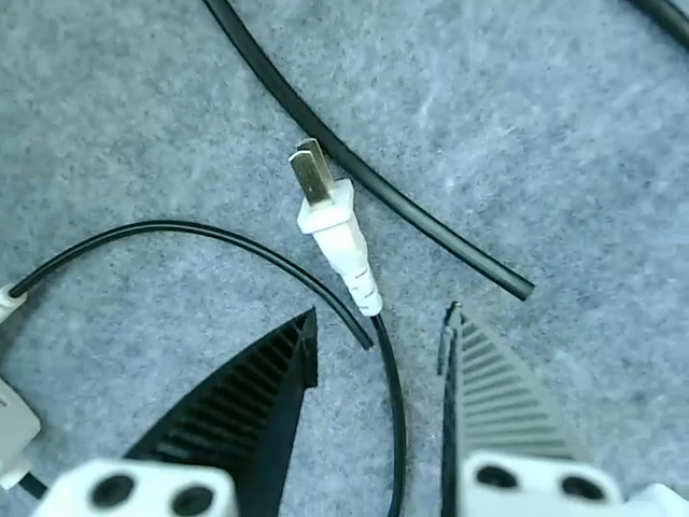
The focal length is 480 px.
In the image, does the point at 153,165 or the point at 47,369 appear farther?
the point at 47,369

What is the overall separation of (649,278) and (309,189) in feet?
0.340

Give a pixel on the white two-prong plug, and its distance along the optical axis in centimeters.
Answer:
[335, 221], 12.4 centimeters

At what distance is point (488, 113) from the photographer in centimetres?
13.0

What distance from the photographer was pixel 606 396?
0.160 m

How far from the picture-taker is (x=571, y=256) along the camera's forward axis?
0.143 m

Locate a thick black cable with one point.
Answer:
(432,221)

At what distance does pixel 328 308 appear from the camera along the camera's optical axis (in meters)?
0.155

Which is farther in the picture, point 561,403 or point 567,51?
point 561,403

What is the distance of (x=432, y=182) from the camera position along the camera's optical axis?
0.454 feet

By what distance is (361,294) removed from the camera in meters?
0.145

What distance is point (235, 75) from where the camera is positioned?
0.433 feet

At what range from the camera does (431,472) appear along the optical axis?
0.177 meters

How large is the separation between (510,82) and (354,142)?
44 millimetres

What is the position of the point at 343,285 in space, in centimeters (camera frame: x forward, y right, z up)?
(15.2, 0.0, -0.9)

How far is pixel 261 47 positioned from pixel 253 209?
0.044 meters

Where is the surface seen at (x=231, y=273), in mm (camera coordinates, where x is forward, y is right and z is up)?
(154, -35, -5)

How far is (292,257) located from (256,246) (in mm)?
11

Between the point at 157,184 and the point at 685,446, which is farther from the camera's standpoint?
the point at 685,446
